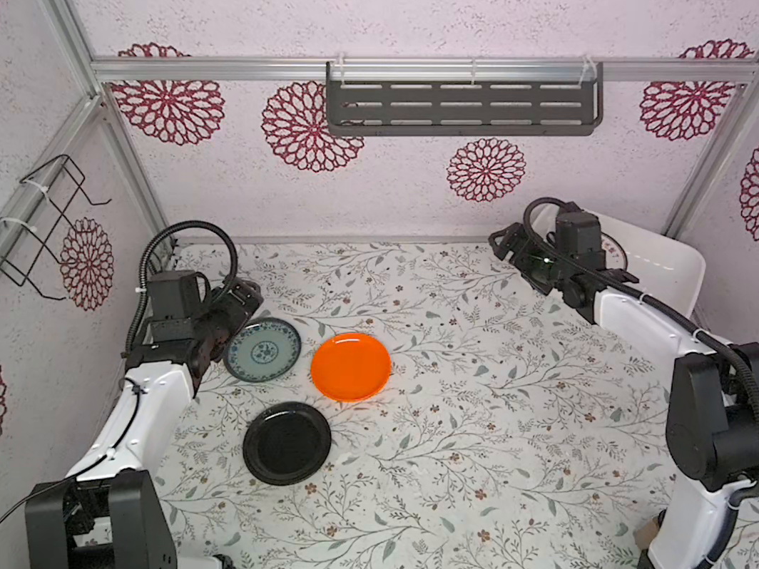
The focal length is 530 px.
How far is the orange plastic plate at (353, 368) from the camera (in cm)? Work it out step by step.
Actual size ≈ 14.1 cm
Edge pixels: (353, 332), (353, 403)
Apparent size = 403 - 332 = 71 px
Distance = focal length · actual size / apparent size = 530 · 14.1 / 71 = 105.3 cm
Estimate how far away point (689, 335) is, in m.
0.574
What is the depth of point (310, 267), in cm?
119.9
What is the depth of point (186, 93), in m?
1.005
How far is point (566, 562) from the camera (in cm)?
80.7
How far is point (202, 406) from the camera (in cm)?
97.3
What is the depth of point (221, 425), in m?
0.951
